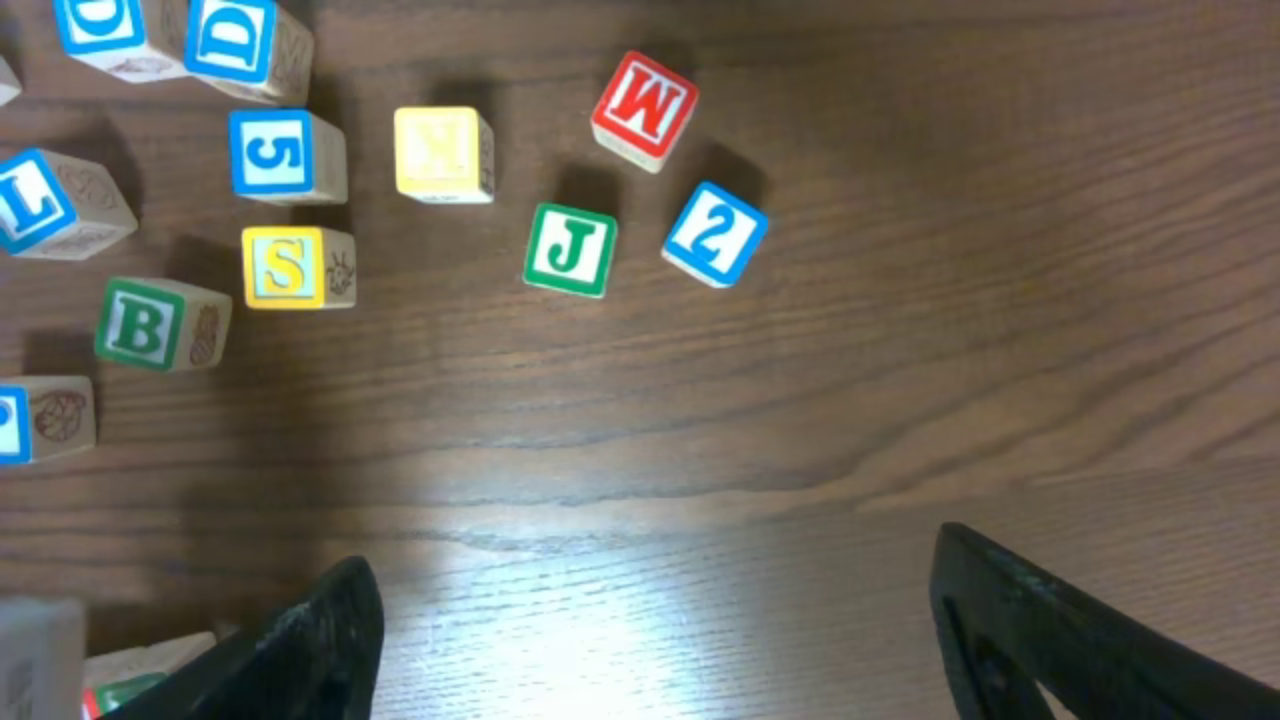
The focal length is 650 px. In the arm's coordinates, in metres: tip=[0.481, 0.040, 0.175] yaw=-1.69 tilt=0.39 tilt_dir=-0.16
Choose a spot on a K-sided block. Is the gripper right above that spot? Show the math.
K-sided block: pixel (69, 219)
Spot straight below the gripper: (630, 422)
Gap right in the image ≈ -0.207 m
Gap up in the image ≈ 0.079 m
Image right, in the arm's axes = (cos(yaw), sin(yaw)) = (cos(-1.69), sin(-1.69)) = (-0.119, -0.993)
Image up, in the arm's axes = (-sin(yaw), cos(yaw)) = (0.993, -0.119)
Move = gap right · image right + gap up · image up = -0.207 · (-0.119, -0.993) + 0.079 · (0.993, -0.119) = (0.103, 0.196) m
Goal = tip + move = (0.481, 0.040) + (0.103, 0.196) = (0.584, 0.236) m
Distance to move = √(0.103² + 0.196²) = 0.221 m
Lined up (within 0.02 m)? 0.221 ≥ 0.02, so no
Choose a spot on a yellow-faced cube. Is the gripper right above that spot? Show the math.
Yellow-faced cube: pixel (443, 133)
Spot straight below the gripper: (630, 422)
Gap right in the image ≈ -0.069 m
Gap up in the image ≈ 0.111 m
Image right, in the arm's axes = (cos(yaw), sin(yaw)) = (cos(-1.69), sin(-1.69)) = (-0.119, -0.993)
Image up, in the arm's axes = (-sin(yaw), cos(yaw)) = (0.993, -0.119)
Move = gap right · image right + gap up · image up = -0.069 · (-0.119, -0.993) + 0.111 · (0.993, -0.119) = (0.118, 0.055) m
Goal = tip + move = (0.481, 0.040) + (0.118, 0.055) = (0.599, 0.095) m
Distance to move = √(0.118² + 0.055²) = 0.130 m
Lined up (within 0.02 m)? 0.130 ≥ 0.02, so no
